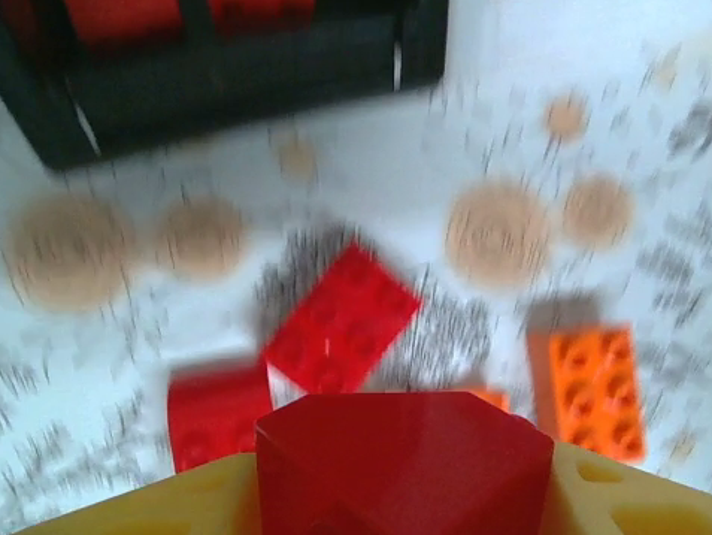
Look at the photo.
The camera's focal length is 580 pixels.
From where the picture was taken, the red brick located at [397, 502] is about 0.073 m away.
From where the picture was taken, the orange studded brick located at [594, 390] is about 0.196 m away.
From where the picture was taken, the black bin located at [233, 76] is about 0.163 m away.
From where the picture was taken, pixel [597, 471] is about 0.080 m away.
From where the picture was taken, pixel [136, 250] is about 0.197 m away.
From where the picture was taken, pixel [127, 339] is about 0.195 m away.
